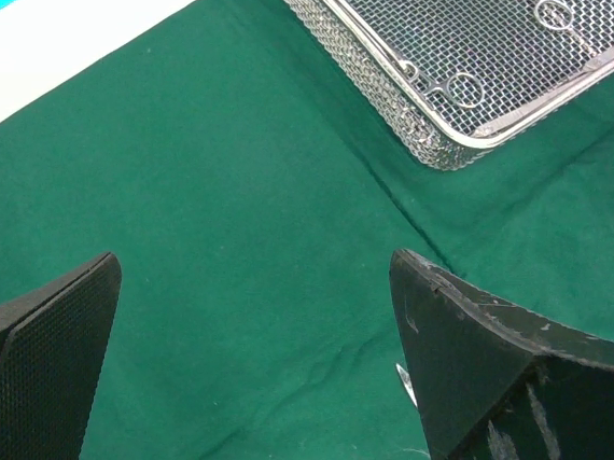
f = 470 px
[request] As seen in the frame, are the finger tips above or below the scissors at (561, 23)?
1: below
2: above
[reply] 1
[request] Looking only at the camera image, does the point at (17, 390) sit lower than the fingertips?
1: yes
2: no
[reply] 1
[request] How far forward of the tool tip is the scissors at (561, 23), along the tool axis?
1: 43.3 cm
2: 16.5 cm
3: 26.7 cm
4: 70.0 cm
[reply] 3
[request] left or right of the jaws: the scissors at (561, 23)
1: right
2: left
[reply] 1
